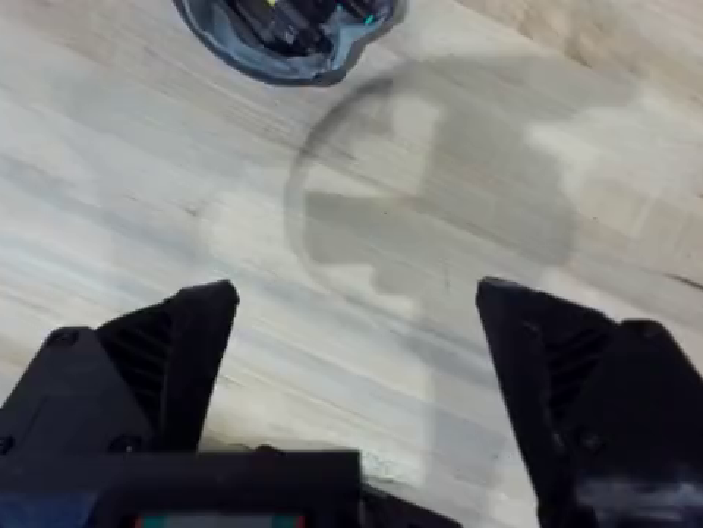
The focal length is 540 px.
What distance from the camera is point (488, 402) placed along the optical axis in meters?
0.444

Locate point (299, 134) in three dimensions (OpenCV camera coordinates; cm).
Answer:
(-3.8, -9.4, 38.6)

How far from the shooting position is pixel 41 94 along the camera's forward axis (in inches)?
15.24

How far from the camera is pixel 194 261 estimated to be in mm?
421

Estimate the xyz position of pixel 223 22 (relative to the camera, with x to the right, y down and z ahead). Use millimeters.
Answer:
(-71, -134, 296)

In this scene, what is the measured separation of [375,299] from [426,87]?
0.535 feet

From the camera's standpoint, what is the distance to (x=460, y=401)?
44.6 centimetres

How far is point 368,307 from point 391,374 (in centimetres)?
6.3

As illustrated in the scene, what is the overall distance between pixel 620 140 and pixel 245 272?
0.292 metres

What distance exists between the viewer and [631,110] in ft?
1.207

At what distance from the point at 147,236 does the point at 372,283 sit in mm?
179

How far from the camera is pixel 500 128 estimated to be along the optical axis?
0.377 meters

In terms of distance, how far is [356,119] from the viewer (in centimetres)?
38.1

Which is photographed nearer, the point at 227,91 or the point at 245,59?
the point at 245,59

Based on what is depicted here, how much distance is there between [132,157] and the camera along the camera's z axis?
0.398 meters

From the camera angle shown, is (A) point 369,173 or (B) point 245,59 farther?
(A) point 369,173

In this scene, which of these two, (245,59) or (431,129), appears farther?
(431,129)
